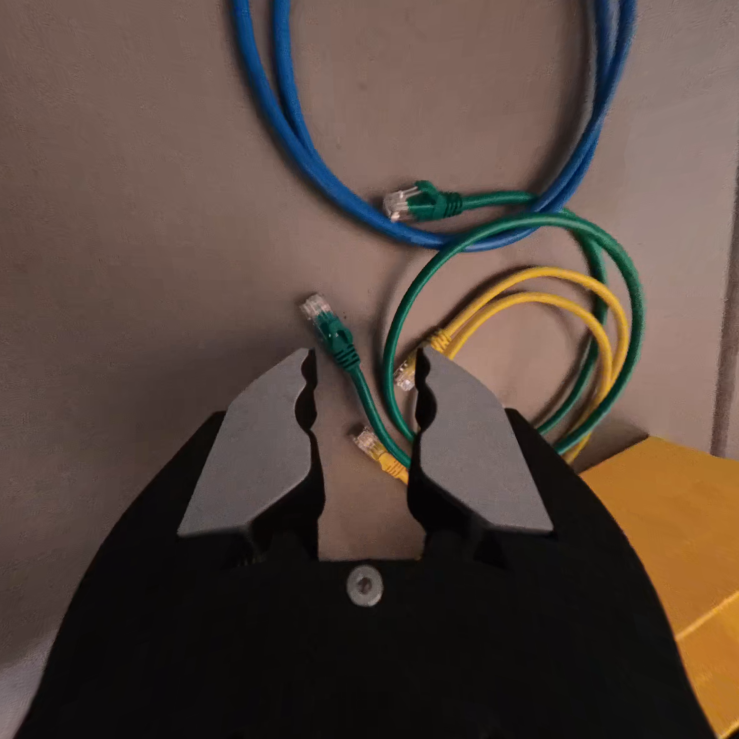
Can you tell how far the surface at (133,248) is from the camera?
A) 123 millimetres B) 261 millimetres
A) 123 millimetres
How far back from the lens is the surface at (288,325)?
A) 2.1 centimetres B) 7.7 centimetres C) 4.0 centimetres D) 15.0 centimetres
D) 15.0 centimetres
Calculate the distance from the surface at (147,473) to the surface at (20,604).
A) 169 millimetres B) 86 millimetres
B) 86 millimetres
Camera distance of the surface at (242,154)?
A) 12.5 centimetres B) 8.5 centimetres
A) 12.5 centimetres
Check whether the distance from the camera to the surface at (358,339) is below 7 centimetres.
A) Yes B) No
B) No
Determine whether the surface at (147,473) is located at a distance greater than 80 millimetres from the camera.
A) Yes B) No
A) Yes
